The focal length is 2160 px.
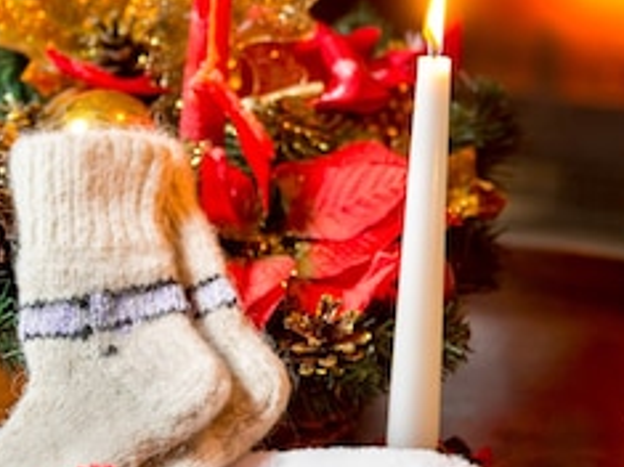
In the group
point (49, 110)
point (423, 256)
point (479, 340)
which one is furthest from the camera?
point (479, 340)

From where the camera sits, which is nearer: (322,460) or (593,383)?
(322,460)

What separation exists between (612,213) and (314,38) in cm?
145

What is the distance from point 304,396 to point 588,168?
1602 mm

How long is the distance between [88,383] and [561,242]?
5.58 feet

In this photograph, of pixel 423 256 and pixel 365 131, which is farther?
pixel 365 131

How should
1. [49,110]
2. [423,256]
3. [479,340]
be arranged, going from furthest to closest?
1. [479,340]
2. [49,110]
3. [423,256]

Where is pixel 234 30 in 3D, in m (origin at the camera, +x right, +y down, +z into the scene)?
(-0.04, -0.10, 1.11)

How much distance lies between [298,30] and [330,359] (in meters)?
0.23

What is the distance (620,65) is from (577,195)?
16 centimetres

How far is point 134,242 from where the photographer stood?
0.92 meters

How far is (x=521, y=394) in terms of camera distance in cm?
120

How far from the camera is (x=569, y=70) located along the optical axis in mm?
2570

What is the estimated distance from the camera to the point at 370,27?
120 centimetres

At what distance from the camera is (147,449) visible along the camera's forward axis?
0.87m

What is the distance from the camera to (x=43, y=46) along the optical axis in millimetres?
1140

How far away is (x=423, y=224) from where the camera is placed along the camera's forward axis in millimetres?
891

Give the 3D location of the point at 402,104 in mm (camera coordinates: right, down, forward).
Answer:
(47, -68, 1132)

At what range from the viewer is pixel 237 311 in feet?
3.05

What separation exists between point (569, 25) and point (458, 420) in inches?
57.8

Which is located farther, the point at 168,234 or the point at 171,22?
the point at 171,22

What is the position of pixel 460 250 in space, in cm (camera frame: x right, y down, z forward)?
(8, 1, 113)

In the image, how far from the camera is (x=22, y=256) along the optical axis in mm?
913
